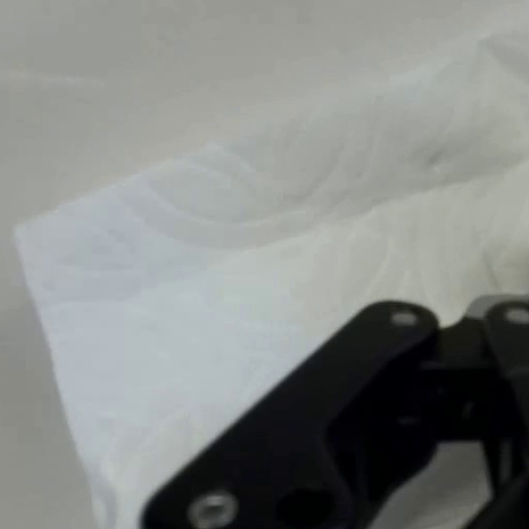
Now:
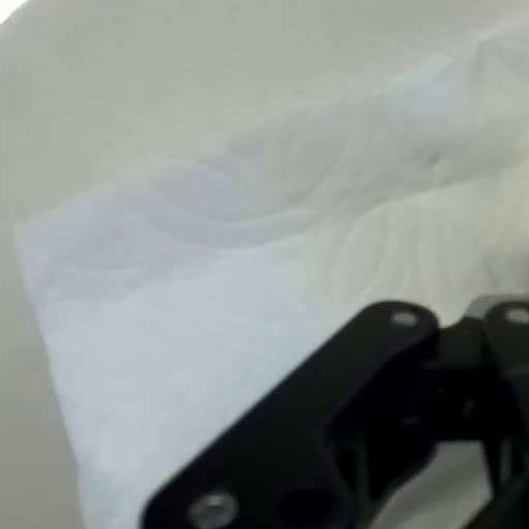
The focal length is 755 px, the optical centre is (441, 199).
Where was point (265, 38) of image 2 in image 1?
out of view
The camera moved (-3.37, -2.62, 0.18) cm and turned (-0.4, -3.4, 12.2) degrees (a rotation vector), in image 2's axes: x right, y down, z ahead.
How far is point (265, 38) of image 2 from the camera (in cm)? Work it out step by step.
In image 1: out of view, so can't triangulate
Depth: about 17.5 cm
